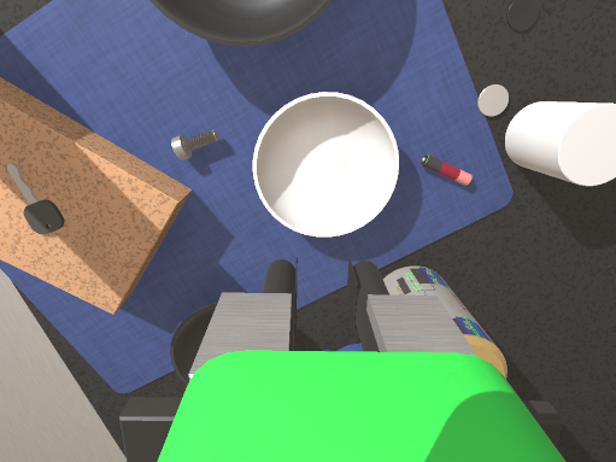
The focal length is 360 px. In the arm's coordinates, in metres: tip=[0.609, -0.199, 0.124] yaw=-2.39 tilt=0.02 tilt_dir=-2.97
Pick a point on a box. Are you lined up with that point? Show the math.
Box: pixel (57, 169)
Spot straight below the gripper: (307, 182)
Offset right in the image ~ -0.187 m
Offset up in the image ~ 0.014 m
Image right, in the arm's axes = (cos(yaw), sin(yaw)) = (cos(-2.39), sin(-2.39)) = (-0.731, -0.683)
Image up, in the arm's axes = (-sin(yaw), cos(yaw)) = (0.683, -0.731)
Move = offset right * image right + offset up * image up = -0.187 * (-0.731, -0.683) + 0.014 * (0.683, -0.731) = (0.146, 0.117) m
New position = tip + move = (0.609, -0.199) + (0.146, 0.117) = (0.755, -0.082) m
Distance to move = sqrt(0.146**2 + 0.117**2) = 0.187 m
Lined up (within 0.02 m)? 0.187 >= 0.02, so no
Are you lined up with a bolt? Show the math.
Bolt: pixel (192, 144)
Spot straight below the gripper: (307, 182)
Offset right in the image ~ -0.093 m
Offset up in the image ~ 0.032 m
Image right, in the arm's axes = (cos(yaw), sin(yaw)) = (cos(-2.39), sin(-2.39)) = (-0.731, -0.683)
Image up, in the arm's axes = (-sin(yaw), cos(yaw)) = (0.683, -0.731)
Move = offset right * image right + offset up * image up = -0.093 * (-0.731, -0.683) + 0.032 * (0.683, -0.731) = (0.090, 0.040) m
New position = tip + move = (0.609, -0.199) + (0.090, 0.040) = (0.699, -0.159) m
Distance to move = sqrt(0.090**2 + 0.040**2) = 0.098 m
Lined up (within 0.02 m)? 0.098 >= 0.02, so no
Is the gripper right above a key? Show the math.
Key: pixel (36, 208)
Spot straight below the gripper: (307, 182)
Offset right in the image ~ -0.205 m
Offset up in the image ~ -0.015 m
Image right, in the arm's axes = (cos(yaw), sin(yaw)) = (cos(-2.39), sin(-2.39)) = (-0.731, -0.683)
Image up, in the arm's axes = (-sin(yaw), cos(yaw)) = (0.683, -0.731)
Move = offset right * image right + offset up * image up = -0.205 * (-0.731, -0.683) + (-0.015) * (0.683, -0.731) = (0.140, 0.151) m
New position = tip + move = (0.609, -0.199) + (0.140, 0.151) = (0.749, -0.048) m
Distance to move = sqrt(0.140**2 + 0.151**2) = 0.206 m
Lined up (within 0.02 m)? 0.206 >= 0.02, so no
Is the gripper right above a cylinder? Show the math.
Cylinder: pixel (574, 140)
Spot straight below the gripper: (307, 182)
Offset right in the image ~ 0.177 m
Offset up in the image ~ 0.046 m
Image right, in the arm's axes = (cos(yaw), sin(yaw)) = (cos(-2.39), sin(-2.39)) = (-0.731, -0.683)
Image up, in the arm's axes = (-sin(yaw), cos(yaw)) = (0.683, -0.731)
Move = offset right * image right + offset up * image up = 0.177 * (-0.731, -0.683) + 0.046 * (0.683, -0.731) = (-0.098, -0.155) m
New position = tip + move = (0.609, -0.199) + (-0.098, -0.155) = (0.511, -0.354) m
Distance to move = sqrt((-0.098)**2 + (-0.155)**2) = 0.183 m
Lined up (within 0.02 m)? 0.183 >= 0.02, so no
